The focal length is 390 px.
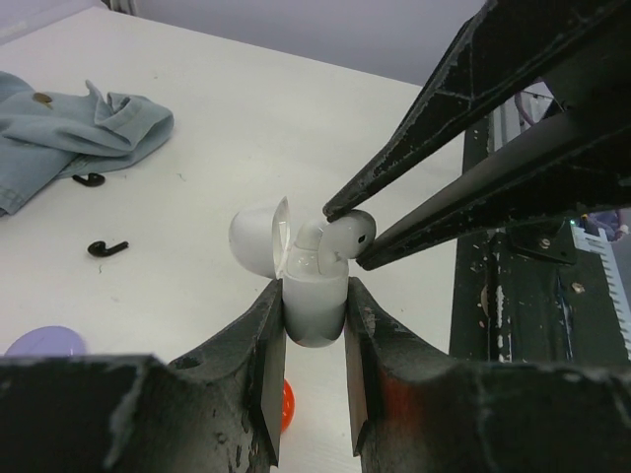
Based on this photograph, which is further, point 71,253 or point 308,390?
point 71,253

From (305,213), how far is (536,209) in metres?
0.335

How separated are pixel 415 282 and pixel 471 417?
0.337 metres

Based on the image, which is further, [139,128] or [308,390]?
[139,128]

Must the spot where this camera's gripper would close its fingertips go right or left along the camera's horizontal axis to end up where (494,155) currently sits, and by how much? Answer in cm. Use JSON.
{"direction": "right", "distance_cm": 4.9}

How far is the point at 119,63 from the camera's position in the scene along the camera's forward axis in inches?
22.72

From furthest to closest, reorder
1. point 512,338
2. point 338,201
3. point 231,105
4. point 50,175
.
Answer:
point 231,105 > point 50,175 > point 512,338 > point 338,201

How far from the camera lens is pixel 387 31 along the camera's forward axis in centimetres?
66.1

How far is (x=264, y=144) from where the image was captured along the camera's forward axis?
1.577ft

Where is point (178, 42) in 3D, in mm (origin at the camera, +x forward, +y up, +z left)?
(644, 326, 241)

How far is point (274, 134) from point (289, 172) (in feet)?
0.258

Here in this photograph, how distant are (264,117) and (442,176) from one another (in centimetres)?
24.7

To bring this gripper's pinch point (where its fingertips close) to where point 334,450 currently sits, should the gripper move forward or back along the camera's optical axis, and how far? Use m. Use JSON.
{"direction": "forward", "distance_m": 0.110}

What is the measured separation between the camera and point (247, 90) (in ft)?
1.854

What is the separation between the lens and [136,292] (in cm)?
32.1

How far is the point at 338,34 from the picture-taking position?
68.9 cm

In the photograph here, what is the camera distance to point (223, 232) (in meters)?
0.377

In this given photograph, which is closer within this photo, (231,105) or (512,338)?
(512,338)

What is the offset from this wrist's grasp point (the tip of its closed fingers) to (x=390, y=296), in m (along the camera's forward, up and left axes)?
(0.201, -0.036, -0.065)

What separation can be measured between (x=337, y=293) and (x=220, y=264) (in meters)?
0.258

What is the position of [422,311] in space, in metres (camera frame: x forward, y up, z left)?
(0.343, -0.068, -0.090)

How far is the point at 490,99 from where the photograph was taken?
0.075 m

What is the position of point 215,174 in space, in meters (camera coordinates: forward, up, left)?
(0.432, 0.068, 0.119)

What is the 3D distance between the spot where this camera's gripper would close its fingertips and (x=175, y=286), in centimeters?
22.0

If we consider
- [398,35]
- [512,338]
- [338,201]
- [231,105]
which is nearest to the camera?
[338,201]

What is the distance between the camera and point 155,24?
2.249 ft

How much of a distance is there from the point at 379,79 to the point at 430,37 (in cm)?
11.6
